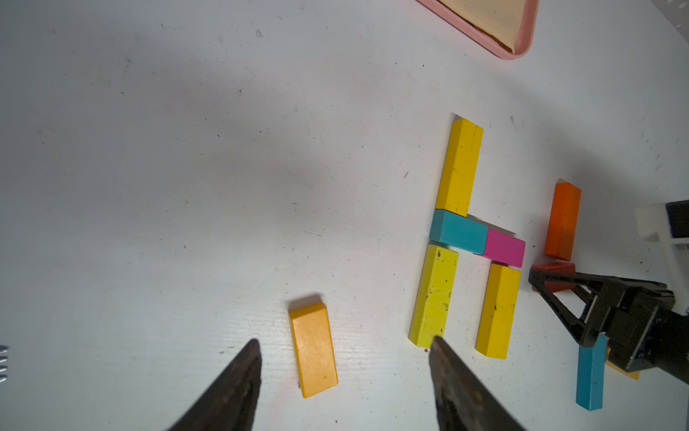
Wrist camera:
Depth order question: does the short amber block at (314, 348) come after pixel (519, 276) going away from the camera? no
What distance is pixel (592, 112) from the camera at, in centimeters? 33.9 cm
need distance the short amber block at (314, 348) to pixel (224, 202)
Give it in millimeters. 124 mm
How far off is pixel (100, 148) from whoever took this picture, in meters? 0.155 m
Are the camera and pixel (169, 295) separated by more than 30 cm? no
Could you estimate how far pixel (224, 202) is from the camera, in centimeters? 17.9 cm
